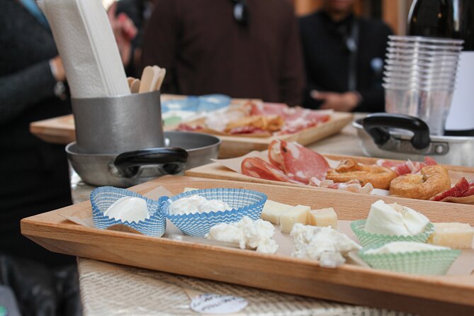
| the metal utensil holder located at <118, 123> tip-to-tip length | 8.7 centimetres |
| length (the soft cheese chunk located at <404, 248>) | 6.0 centimetres |
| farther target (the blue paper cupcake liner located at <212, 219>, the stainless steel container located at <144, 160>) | the stainless steel container |
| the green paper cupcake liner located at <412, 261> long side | 6.7 centimetres |
